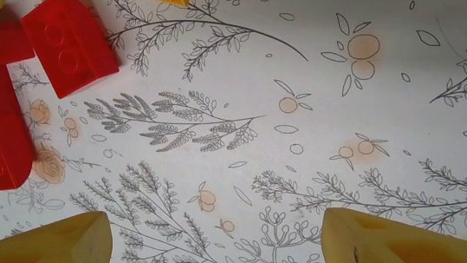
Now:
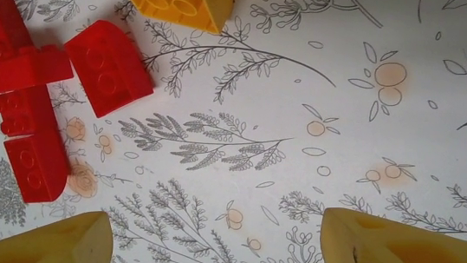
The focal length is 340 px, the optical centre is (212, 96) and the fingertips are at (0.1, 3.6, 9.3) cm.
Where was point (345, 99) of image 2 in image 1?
[317, 73]
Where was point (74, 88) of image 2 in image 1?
[35, 68]
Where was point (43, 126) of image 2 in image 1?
[4, 110]
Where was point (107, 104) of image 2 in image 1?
[68, 84]
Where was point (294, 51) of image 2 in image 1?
[264, 24]
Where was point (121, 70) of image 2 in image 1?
[82, 47]
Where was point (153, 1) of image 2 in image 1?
out of view
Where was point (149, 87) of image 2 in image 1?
[114, 65]
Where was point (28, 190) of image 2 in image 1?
out of view
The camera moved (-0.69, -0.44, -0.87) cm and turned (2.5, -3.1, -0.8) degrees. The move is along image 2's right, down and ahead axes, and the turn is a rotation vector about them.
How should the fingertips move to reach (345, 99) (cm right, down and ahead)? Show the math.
Match in image 1: (317, 73)
Lens distortion: small
Corrected for the turn = (317, 73) rotated by (-2.5, 3.1, 0.8) degrees = (338, 89)
Disparity in y = 89 - 99 = -10 px
Pixels from centre = 89 - 96 = -7 px
Depth = (focal length × move down - pixels from centre × move ahead) / disparity = (340 × (-0.44) - (-7) × (-0.87)) / (-10) = (-149.6 - 6.09) / (-10) = -155.69 / (-10) = 15.6 cm
Right of the camera = (x - centre x) × depth / focal length = (345 - 212) × 15.6 / 340 = 6.1 cm
Down from the camera = (y - centre y) × depth / focal length = (99 - 96) × 15.6 / 340 = 0.1 cm
From the fingertips = (right, down, depth) - fingertips = (6.1, 0.1, 15.6) - (0.1, 3.6, 9.3) = (6.0, -3.5, 6.3) cm
Between the fingers? no
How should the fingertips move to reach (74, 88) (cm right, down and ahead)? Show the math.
Match in image 1: (35, 68)
Lens distortion: small
Corrected for the turn = (35, 68) rotated by (-2.5, 3.1, 0.8) degrees = (58, 81)
Disparity in x = 58 - 74 = -16 px
Pixels from centre = 58 - 212 = -154 px
Depth = (focal length × move right - pixels from centre × move ahead) / disparity = (340 × (-0.69) - (-154) × (-0.87)) / (-16) = (-234.6 - 133.98) / (-16) = -368.58 / (-16) = 23.0 cm
Right of the camera = (x - centre x) × depth / focal length = (74 - 212) × 23.0 / 340 = -9.3 cm
Down from the camera = (y - centre y) × depth / focal length = (88 - 96) × 23.0 / 340 = -0.5 cm
From the fingertips = (right, down, depth) - fingertips = (-9.3, -0.5, 23.0) - (0.1, 3.6, 9.3) = (-9.4, -4.1, 13.7) cm
Between the fingers? no
